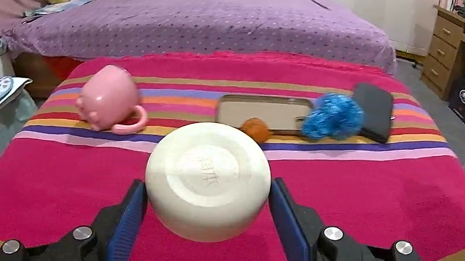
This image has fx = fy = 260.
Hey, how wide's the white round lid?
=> The true width of the white round lid is 55 mm.
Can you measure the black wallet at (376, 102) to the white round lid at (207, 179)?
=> The estimated distance from the white round lid at (207, 179) to the black wallet at (376, 102) is 392 mm.
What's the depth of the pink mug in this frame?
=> The camera's distance to the pink mug comes out to 313 mm.
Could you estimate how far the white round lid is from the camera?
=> The distance between the lens and the white round lid is 109 mm.
